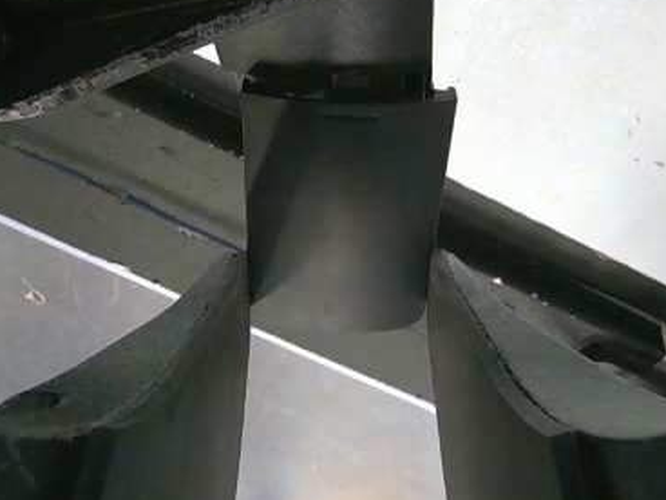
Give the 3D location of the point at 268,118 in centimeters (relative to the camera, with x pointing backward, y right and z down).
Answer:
(-12.3, -1.1, -2.3)

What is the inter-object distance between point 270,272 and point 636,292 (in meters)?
0.275

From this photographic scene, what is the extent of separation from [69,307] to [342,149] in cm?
37.4

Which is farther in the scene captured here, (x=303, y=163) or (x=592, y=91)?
(x=592, y=91)

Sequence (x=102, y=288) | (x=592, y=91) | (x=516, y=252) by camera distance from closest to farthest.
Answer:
(x=592, y=91)
(x=516, y=252)
(x=102, y=288)

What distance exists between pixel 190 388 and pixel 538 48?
0.217 m

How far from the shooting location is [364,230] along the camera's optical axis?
13.2 cm

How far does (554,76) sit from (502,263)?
0.367 ft

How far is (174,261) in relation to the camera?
392 millimetres

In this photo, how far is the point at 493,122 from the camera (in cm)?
28.7

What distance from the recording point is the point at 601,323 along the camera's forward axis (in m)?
0.362

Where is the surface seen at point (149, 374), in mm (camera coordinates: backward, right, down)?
(-83, -21, 14)

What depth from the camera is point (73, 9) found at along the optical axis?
4.11 inches

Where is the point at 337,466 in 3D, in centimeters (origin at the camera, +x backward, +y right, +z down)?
(-54.2, 0.4, 15.9)

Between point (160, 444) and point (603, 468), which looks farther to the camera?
point (160, 444)

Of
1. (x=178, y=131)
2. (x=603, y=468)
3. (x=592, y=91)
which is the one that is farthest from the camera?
(x=178, y=131)

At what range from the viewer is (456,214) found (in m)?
0.332

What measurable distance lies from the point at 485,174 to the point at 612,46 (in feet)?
0.260

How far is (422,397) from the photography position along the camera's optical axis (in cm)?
43.9

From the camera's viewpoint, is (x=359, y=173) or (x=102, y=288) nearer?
(x=359, y=173)

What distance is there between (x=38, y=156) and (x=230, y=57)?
26.6 cm

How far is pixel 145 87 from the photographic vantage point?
0.318 meters

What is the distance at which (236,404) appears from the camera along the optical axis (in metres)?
0.112
